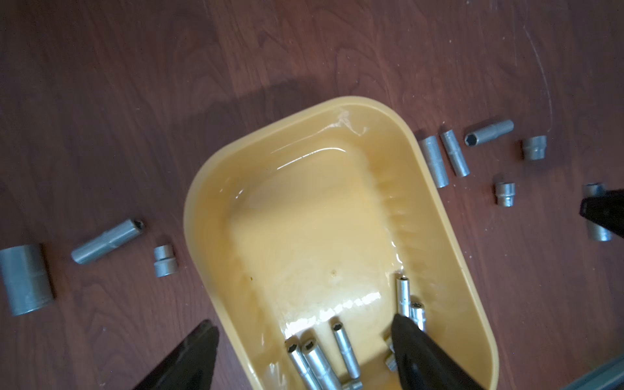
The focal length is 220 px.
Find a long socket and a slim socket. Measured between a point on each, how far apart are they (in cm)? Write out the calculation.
Long socket: at (341, 336), depth ≈ 19.9 cm
Slim socket: at (430, 148), depth ≈ 21.8 cm
Offset in the image plane ≈ 18.8 cm
Depth offset = 21.8 − 19.9 = 1.9 cm
Total distance = √(offset in the image plane² + depth offset²) = √(18.8² + 1.9²) = 18.9 cm
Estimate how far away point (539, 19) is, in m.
0.249
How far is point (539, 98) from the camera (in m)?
0.248
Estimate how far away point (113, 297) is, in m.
0.183
